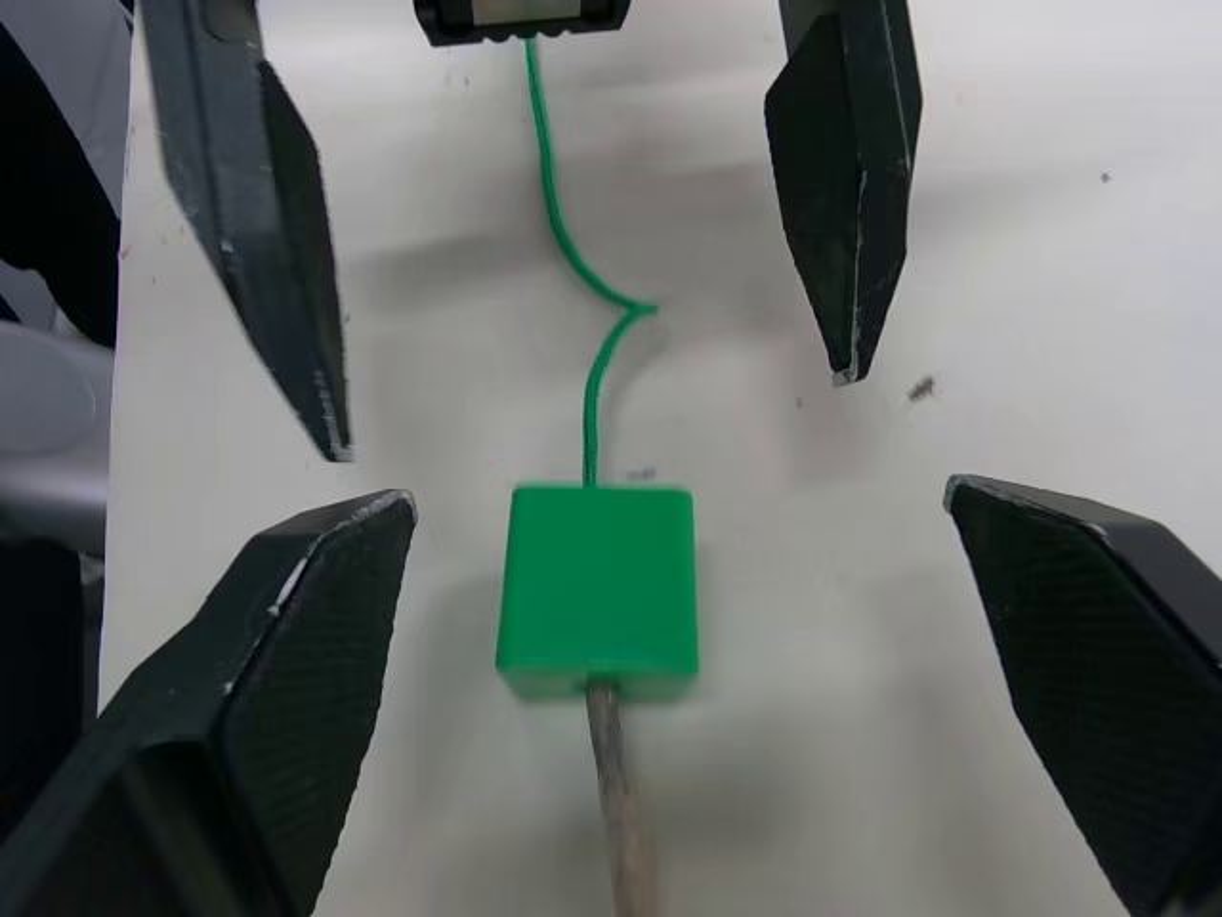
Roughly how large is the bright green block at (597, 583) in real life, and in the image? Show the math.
Real size ≈ 2.8 cm
Edges: (597, 488), (597, 679)
Size in the image = 679 - 488 = 191 px
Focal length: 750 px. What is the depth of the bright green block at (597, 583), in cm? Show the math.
Depth = focal length * real size / size in the image = 750 * 2.8 / 191 = 11.0 cm
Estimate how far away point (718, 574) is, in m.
0.133
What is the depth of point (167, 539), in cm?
13.8
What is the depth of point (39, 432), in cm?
31.5
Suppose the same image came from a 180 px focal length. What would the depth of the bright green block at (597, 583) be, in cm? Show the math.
Depth = focal length * real size / size in the image = 180 * 2.8 / 191 = 2.6 cm
